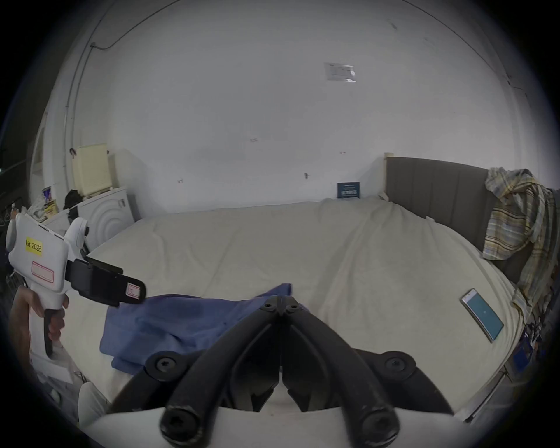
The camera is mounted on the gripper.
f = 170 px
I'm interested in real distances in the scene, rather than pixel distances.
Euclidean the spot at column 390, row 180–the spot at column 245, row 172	99.7 centimeters
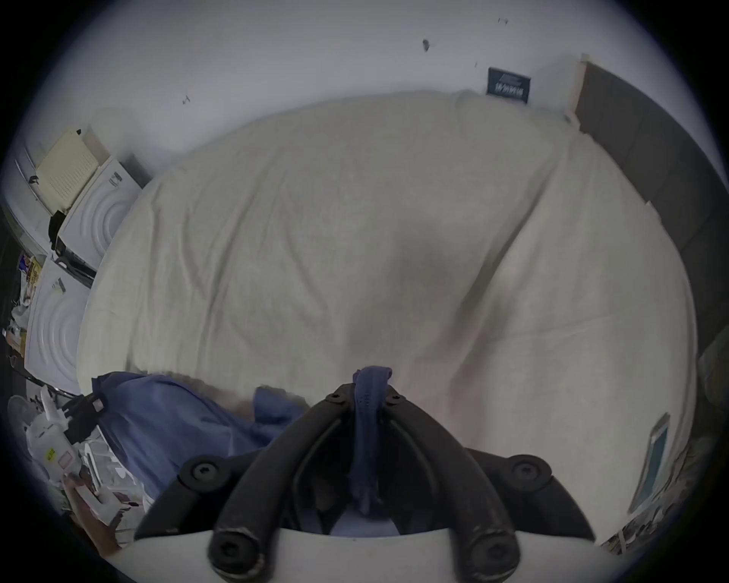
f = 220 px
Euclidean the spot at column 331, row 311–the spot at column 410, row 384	9.9 centimeters
